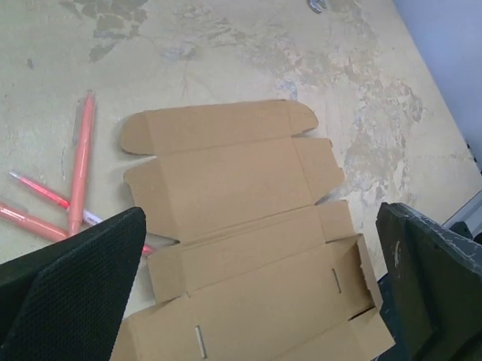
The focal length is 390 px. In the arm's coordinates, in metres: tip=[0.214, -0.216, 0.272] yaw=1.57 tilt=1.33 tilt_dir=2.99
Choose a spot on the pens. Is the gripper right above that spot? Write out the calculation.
Pens: at (78, 164)
Spot straight below the gripper: (124, 279)
Offset right in the picture ≈ -0.058 m
Offset up in the picture ≈ 0.093 m
Picture right, in the arm's axes = (cos(yaw), sin(yaw)) = (cos(1.57), sin(1.57)) = (0.001, 1.000)
Picture up, in the arm's axes = (-sin(yaw), cos(yaw)) = (-1.000, 0.001)
Move = offset right × picture right + offset up × picture up = -0.058 × (0.001, 1.000) + 0.093 × (-1.000, 0.001) = (-0.093, -0.058) m
New position = tip + move = (0.214, -0.216) + (-0.093, -0.058) = (0.121, -0.274) m
Distance to move = √((-0.093)² + (-0.058)²) = 0.110 m
Lined up (within 0.02 m)? 0.110 ≥ 0.02, so no
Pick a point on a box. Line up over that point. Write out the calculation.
Box: at (247, 225)
Spot straight below the gripper: (124, 279)
Offset right in the picture ≈ 0.118 m
Offset up in the picture ≈ 0.065 m
Picture right, in the arm's axes = (cos(yaw), sin(yaw)) = (cos(1.57), sin(1.57)) = (0.001, 1.000)
Picture up, in the arm's axes = (-sin(yaw), cos(yaw)) = (-1.000, 0.001)
Move = offset right × picture right + offset up × picture up = 0.118 × (0.001, 1.000) + 0.065 × (-1.000, 0.001) = (-0.065, 0.118) m
New position = tip + move = (0.214, -0.216) + (-0.065, 0.118) = (0.149, -0.098) m
Distance to move = √((-0.065)² + 0.118²) = 0.135 m
Lined up before the move (within 0.02 m)? 0.135 ≥ 0.02, so no
